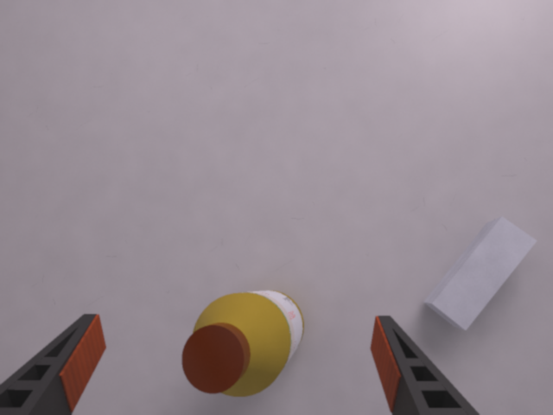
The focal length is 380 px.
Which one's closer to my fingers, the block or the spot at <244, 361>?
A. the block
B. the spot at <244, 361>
B
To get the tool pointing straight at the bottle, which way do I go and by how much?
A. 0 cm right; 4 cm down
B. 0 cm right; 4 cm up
A
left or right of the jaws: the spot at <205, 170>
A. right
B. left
B
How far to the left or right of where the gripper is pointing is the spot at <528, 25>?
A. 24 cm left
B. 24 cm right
B
